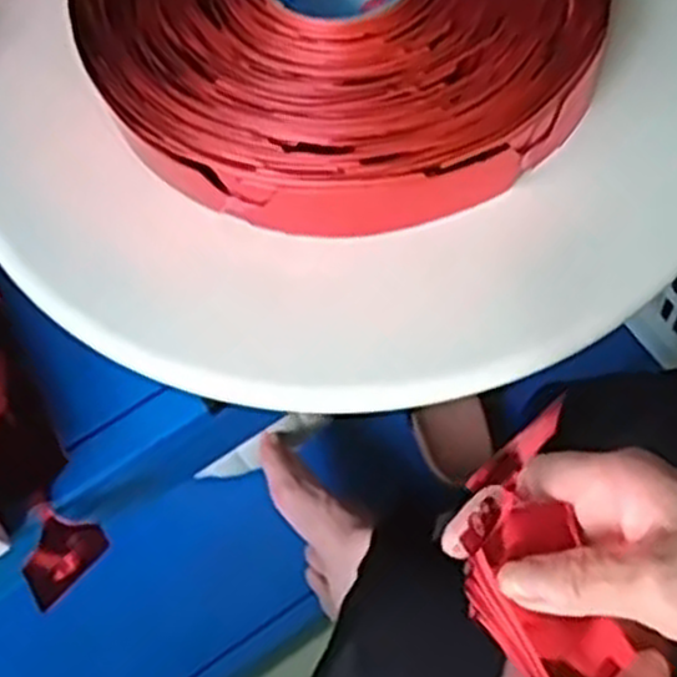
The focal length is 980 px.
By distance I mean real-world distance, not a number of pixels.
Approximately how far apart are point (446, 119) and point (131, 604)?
2.210ft

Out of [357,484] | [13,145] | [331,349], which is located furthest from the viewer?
[357,484]

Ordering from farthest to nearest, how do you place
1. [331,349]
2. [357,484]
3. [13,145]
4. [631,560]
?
[357,484], [13,145], [331,349], [631,560]

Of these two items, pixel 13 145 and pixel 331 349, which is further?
pixel 13 145

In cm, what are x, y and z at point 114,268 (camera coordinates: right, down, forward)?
(-9.9, -3.1, 44.0)

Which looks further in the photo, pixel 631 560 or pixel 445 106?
pixel 445 106

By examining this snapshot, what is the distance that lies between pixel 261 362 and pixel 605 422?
0.260m

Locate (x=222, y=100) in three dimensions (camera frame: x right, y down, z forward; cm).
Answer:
(-5.2, -10.7, 44.0)

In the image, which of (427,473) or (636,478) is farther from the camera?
(427,473)

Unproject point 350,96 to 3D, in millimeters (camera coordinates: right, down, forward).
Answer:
(6, -108, 432)

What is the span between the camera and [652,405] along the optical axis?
1.929ft

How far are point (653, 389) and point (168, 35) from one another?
35.0cm

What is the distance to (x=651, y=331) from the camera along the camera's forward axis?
960 millimetres

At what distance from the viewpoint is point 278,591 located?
36.27 inches

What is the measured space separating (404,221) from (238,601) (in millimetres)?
577

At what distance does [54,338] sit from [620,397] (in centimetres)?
33.4

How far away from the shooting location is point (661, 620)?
30.9 centimetres

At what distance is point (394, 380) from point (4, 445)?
216 millimetres

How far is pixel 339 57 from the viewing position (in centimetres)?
44.3

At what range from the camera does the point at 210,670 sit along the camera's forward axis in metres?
0.932

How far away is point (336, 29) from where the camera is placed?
448 mm

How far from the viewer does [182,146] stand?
43.1 cm

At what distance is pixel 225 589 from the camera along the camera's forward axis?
0.932m
